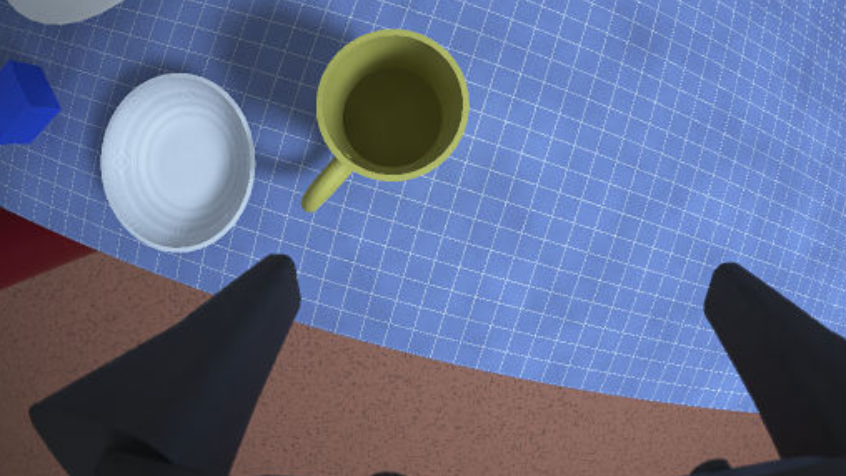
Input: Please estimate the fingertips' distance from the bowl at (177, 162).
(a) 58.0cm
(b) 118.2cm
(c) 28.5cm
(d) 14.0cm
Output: c
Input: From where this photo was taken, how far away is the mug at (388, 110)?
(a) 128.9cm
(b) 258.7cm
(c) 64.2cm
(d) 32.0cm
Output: d
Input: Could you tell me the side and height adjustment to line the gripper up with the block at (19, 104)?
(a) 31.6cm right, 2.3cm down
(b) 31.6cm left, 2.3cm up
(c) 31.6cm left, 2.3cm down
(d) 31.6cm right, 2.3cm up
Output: b
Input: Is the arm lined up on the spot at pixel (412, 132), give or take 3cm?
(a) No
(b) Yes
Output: a
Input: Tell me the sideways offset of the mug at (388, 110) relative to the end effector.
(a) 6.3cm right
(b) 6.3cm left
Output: b
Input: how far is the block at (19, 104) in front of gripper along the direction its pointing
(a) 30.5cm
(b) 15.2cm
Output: b
